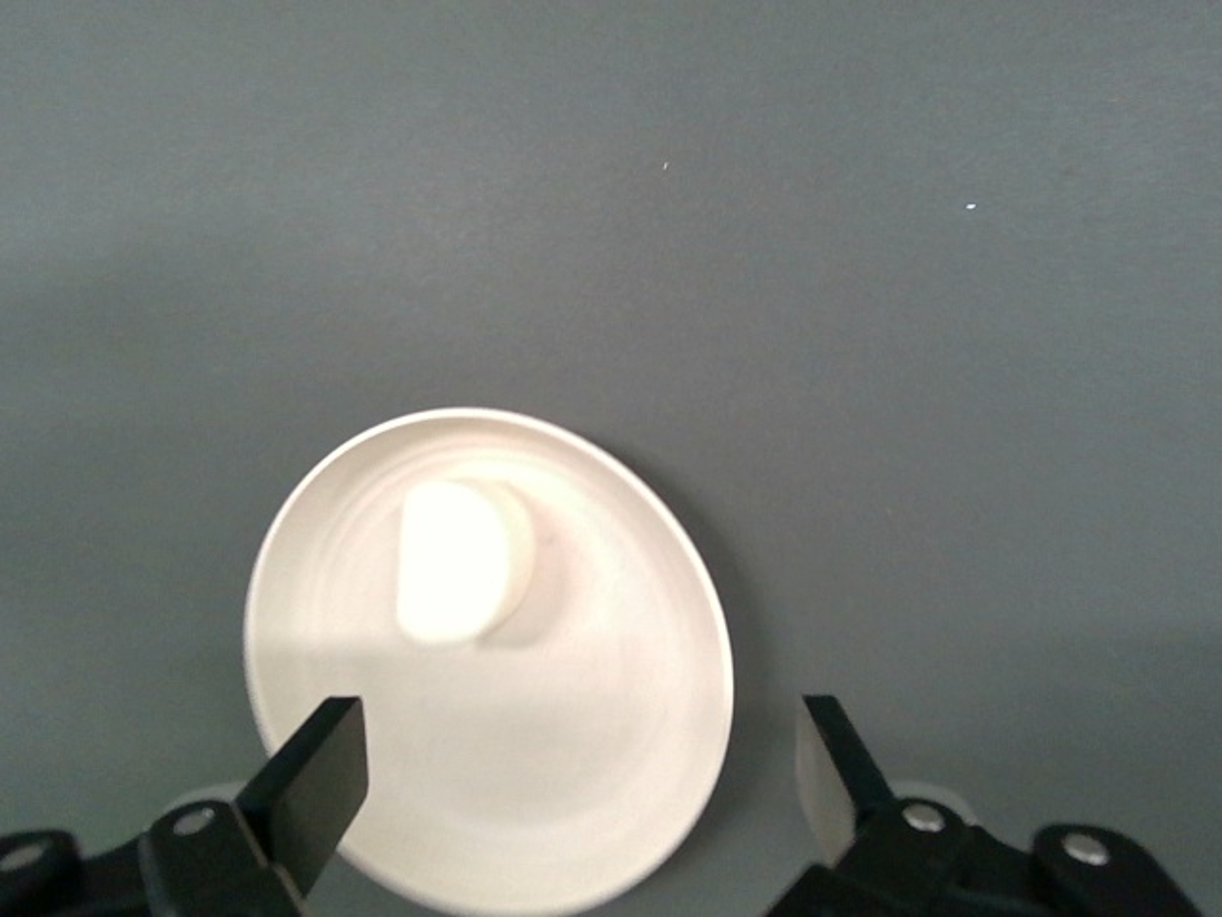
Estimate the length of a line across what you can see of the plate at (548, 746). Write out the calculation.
True span ≈ 19.3 cm
Edge pixels: (340, 449), (644, 875)
Apparent span = √((644 − 340)² + (875 − 449)²) = 523 px
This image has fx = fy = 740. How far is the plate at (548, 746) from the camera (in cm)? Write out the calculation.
Distance = focal length × true span ÷ apparent span = 740 × 19.3 ÷ 523 = 27.3 cm
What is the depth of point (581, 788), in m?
0.28
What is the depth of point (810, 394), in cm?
26.9
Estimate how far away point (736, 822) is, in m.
0.28
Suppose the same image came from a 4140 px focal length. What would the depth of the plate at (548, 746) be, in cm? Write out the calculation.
Distance = focal length × true span ÷ apparent span = 4140 × 19.3 ÷ 523 = 152.8 cm
